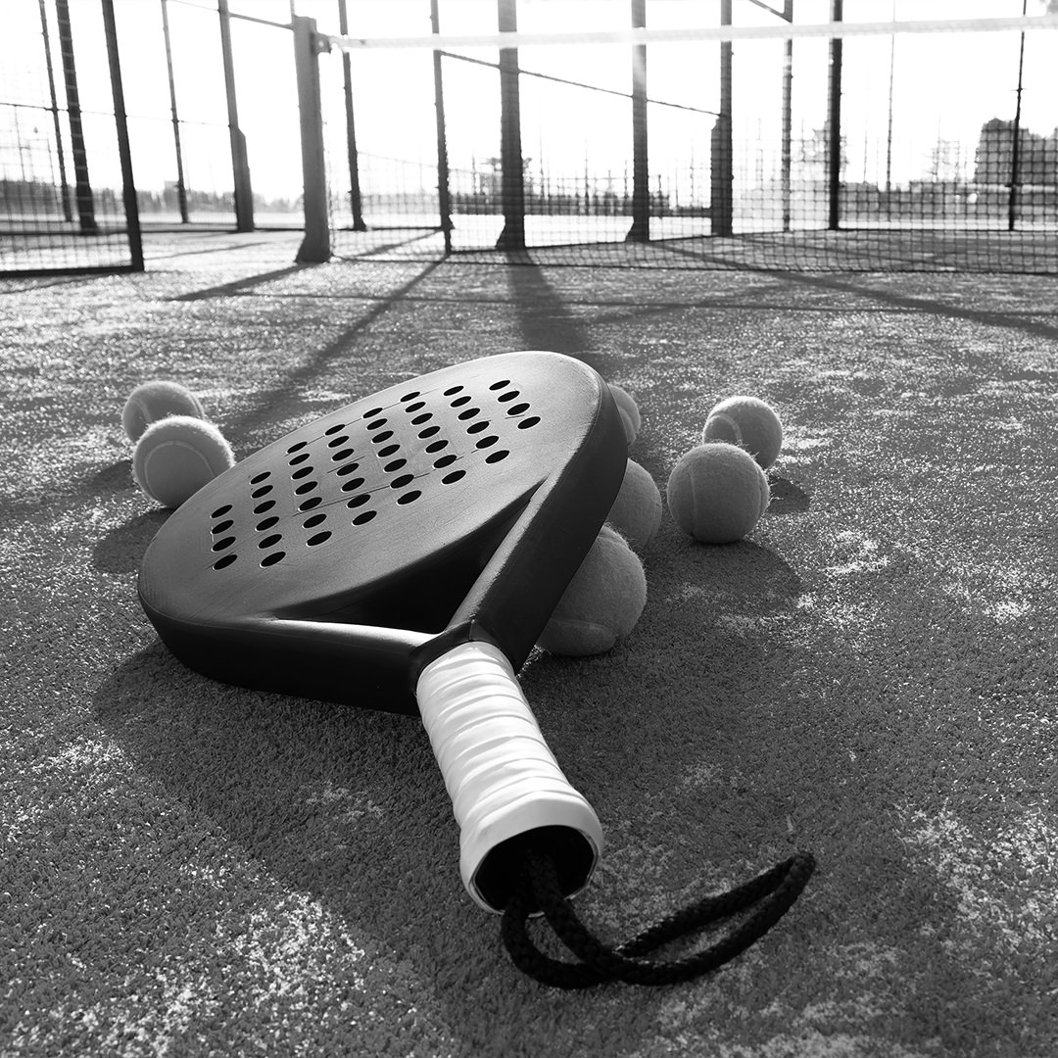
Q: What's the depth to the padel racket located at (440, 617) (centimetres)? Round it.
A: 82 centimetres
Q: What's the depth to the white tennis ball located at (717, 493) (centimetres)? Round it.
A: 106 centimetres
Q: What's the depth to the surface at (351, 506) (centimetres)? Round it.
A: 89 centimetres
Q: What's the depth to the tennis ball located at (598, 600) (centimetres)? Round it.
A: 87 centimetres
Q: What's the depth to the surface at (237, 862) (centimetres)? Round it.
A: 71 centimetres
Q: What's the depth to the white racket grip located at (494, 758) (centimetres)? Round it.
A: 64 centimetres
